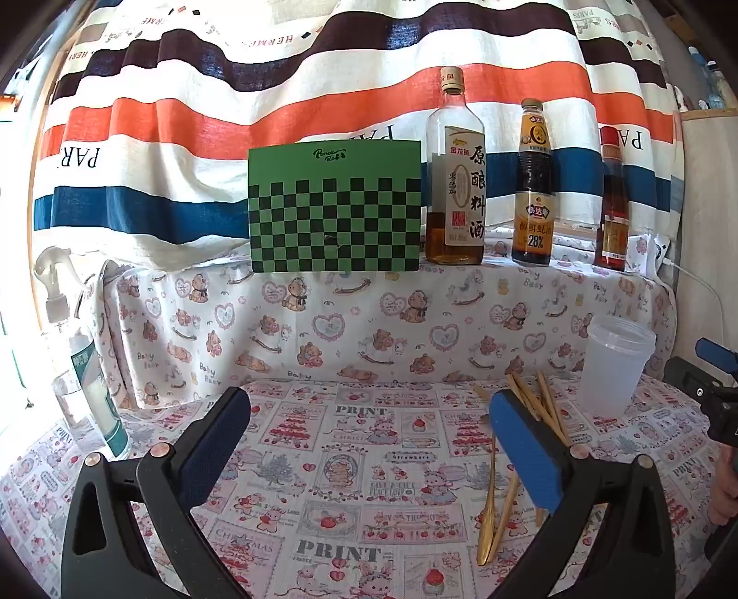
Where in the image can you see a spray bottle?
[79, 350]

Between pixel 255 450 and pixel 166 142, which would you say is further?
pixel 166 142

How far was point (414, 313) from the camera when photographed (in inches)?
12.20

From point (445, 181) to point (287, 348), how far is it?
261 millimetres

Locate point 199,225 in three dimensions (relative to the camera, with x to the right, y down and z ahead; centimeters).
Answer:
(-21.9, -10.7, 31.2)

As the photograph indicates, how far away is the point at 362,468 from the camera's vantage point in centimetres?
20.9

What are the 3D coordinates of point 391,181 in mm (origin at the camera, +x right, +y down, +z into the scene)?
(23, -119, 248)

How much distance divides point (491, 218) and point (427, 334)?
198mm

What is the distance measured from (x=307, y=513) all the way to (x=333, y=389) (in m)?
0.174

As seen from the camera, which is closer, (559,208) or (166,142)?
(166,142)

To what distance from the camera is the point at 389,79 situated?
0.308m

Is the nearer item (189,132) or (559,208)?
(189,132)

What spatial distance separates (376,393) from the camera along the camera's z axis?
32.1cm

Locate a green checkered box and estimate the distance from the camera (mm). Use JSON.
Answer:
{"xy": [336, 208], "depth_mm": 258}

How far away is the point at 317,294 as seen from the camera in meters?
0.303

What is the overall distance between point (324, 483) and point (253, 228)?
24.6 cm

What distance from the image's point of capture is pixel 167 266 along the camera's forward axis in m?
0.300

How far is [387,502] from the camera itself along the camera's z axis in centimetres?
17.4

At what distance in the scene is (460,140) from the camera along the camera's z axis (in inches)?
10.39
